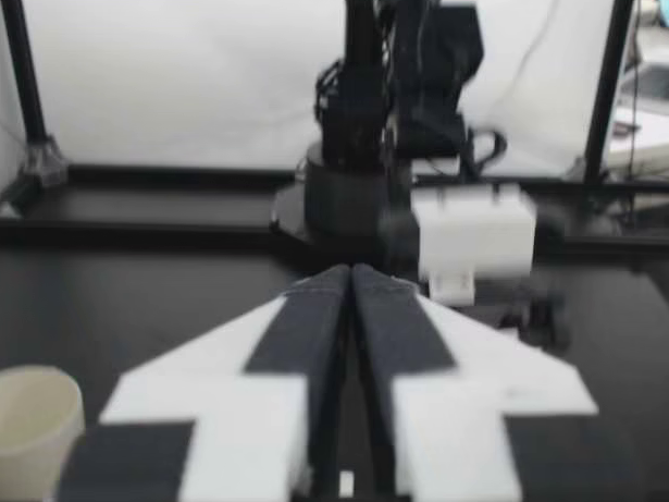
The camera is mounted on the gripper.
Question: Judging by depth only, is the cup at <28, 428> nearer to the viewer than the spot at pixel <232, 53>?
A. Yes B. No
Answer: A

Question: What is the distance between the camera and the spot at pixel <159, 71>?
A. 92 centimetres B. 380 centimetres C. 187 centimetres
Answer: A

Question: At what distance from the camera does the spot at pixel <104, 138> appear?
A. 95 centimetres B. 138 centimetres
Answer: A

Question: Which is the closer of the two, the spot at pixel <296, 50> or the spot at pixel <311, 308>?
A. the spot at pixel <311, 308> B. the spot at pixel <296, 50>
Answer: A

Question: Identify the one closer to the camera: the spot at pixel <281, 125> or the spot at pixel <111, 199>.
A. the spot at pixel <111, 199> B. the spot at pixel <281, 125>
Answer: A

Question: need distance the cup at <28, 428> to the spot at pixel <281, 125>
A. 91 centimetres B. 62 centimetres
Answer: B

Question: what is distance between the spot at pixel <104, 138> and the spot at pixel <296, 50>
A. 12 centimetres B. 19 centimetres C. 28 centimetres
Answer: C

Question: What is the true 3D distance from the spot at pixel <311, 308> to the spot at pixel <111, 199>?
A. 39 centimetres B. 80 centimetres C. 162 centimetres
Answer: B

